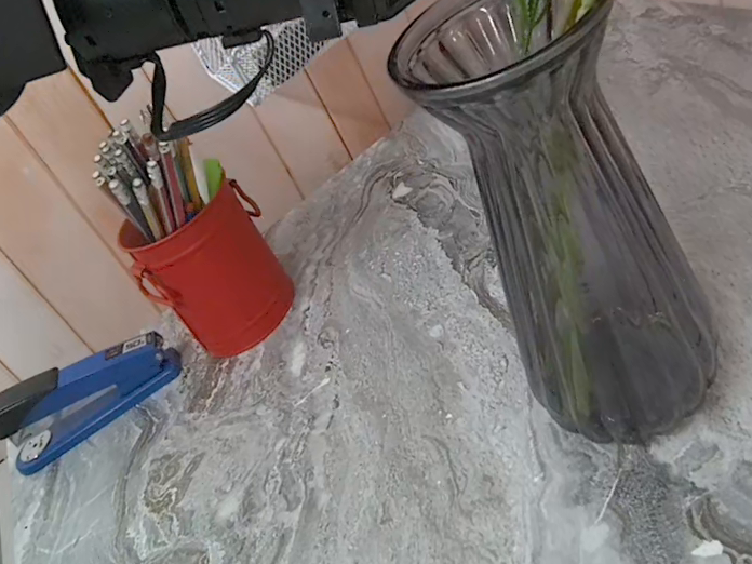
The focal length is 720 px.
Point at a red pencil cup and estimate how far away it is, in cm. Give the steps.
Position in the image: (213, 272)
Edges: (187, 223), (244, 351)
Size in pixels = sqrt((244 - 187)^2 + (351 - 223)^2) = 140 px
Physical size: about 11.3 cm
Distance = focal length * physical size / size in pixels = 720 * 11.3 / 140 = 58.1 cm
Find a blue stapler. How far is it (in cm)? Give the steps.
Position in the image: (48, 413)
Edges: (5, 440), (162, 339)
Size in pixels = sqrt((162 - 5)^2 + (440 - 339)^2) = 187 px
Physical size: about 14.3 cm
Distance = focal length * physical size / size in pixels = 720 * 14.3 / 187 = 55.1 cm
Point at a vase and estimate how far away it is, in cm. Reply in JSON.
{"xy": [609, 309], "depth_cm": 32.9}
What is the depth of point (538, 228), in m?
0.317
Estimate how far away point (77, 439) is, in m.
0.587
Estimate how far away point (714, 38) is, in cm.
61.1
